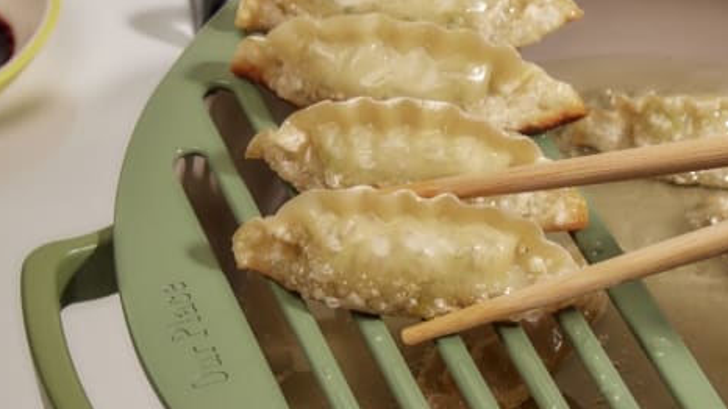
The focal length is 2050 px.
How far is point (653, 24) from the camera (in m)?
0.664
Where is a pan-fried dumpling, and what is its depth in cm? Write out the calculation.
Pixel: (397, 250)
Endpoints: (231, 241), (581, 263)
Size in pixels = √((581 - 231)² + (263 - 241)²) = 351 px
Real size ≈ 9.0 cm
Distance = focal length · real size / size in pixels = 2050 · 9.0 / 351 = 52.6 cm
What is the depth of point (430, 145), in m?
0.551
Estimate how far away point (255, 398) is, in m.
0.491
